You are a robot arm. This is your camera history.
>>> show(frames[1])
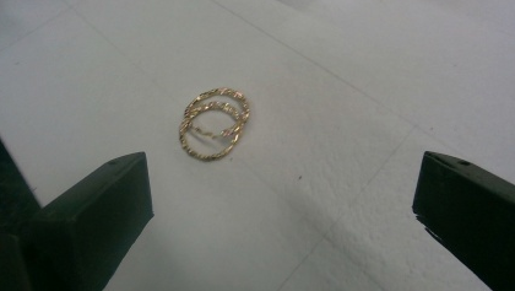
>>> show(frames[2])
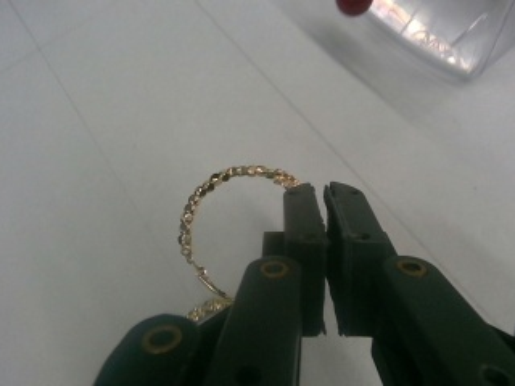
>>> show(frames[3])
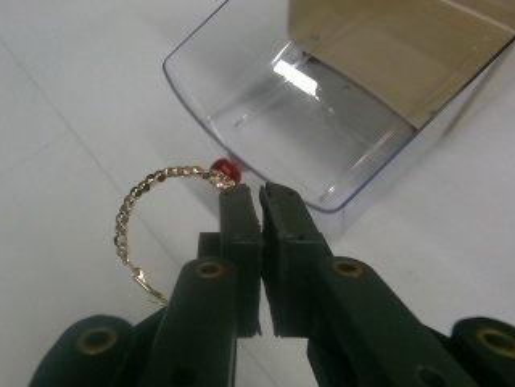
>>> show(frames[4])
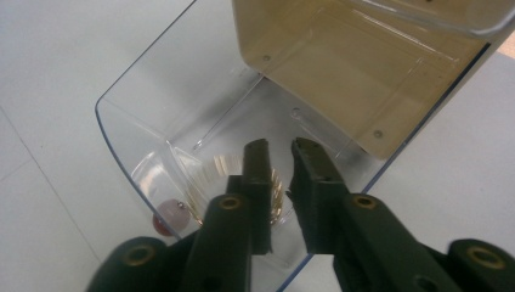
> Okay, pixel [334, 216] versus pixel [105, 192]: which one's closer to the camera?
Pixel [334, 216]
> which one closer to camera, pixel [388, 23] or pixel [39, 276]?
Pixel [39, 276]
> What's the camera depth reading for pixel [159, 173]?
17.5 cm
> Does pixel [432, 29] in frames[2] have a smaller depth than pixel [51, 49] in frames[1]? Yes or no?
Yes
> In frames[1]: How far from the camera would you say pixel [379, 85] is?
18.6 cm
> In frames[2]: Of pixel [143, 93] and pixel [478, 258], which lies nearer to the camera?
Pixel [478, 258]
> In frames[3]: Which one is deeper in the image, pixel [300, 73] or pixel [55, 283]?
Pixel [300, 73]
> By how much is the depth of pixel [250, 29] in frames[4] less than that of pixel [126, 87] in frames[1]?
2.7 cm
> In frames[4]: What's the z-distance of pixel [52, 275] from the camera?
15.0 cm
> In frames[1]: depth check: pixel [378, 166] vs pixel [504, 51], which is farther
Pixel [504, 51]
